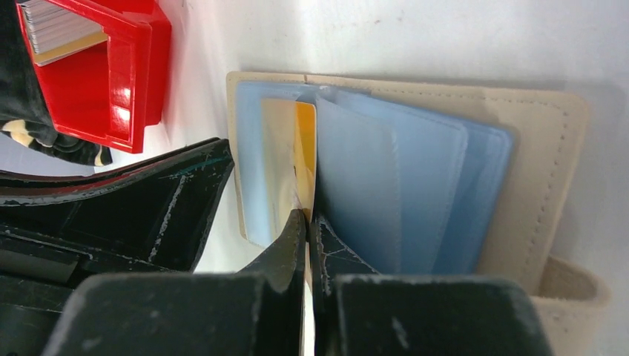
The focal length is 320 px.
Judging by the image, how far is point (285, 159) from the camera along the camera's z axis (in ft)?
0.514

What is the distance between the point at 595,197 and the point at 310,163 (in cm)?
9.6

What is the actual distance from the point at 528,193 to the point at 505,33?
4.3 cm

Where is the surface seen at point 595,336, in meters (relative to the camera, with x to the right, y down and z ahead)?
(0.073, 0.040, 0.082)

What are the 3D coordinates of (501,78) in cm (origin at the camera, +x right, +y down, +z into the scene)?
(5.1, -2.7, 8.5)

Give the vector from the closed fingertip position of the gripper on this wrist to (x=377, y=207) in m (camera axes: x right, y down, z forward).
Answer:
(0.025, -0.006, -0.030)

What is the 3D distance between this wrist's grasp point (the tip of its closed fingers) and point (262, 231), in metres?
0.051

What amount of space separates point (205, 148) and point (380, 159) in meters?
0.106

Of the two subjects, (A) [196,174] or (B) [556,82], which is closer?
(B) [556,82]

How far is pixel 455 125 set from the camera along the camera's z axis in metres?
0.092

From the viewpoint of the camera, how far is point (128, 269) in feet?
0.485

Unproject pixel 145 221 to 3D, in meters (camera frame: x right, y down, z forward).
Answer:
(-0.083, 0.021, 0.159)

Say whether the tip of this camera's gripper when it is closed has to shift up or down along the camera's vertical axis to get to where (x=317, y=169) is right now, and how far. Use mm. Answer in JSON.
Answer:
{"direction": "up", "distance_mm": 21}

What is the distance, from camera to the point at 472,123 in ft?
0.292

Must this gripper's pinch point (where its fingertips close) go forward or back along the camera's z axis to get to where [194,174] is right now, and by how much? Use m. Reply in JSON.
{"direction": "forward", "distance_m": 0.025}

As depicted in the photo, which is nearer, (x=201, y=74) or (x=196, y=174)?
(x=196, y=174)

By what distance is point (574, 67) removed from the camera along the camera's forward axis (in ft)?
0.243

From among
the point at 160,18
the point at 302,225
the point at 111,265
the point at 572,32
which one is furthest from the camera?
the point at 160,18

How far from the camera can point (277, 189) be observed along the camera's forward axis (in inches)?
6.60

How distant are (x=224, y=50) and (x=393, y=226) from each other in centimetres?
14.3

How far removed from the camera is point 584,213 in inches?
3.08

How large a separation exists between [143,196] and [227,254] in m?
0.102

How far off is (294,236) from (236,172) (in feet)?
0.312

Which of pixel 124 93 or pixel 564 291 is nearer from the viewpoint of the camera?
pixel 564 291

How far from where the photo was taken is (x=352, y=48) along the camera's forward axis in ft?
0.392

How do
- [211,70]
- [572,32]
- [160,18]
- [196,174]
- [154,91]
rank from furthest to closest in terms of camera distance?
[154,91]
[160,18]
[211,70]
[196,174]
[572,32]

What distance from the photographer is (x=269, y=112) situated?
0.157m
